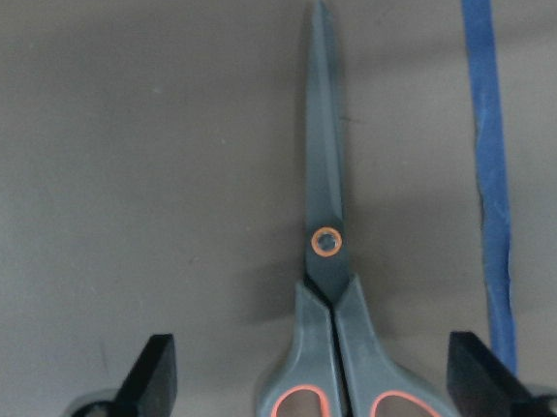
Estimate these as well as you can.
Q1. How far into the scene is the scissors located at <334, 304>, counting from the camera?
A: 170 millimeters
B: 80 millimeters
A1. A

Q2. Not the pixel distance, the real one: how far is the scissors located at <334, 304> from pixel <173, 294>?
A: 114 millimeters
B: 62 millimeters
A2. B

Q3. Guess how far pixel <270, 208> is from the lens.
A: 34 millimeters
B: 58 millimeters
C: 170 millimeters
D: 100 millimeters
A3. C

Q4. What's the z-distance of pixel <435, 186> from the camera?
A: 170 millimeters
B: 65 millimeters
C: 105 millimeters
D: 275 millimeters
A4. A

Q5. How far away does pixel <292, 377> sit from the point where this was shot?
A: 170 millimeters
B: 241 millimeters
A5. A

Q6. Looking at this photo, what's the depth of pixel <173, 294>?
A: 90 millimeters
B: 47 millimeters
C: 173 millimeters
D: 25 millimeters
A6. C

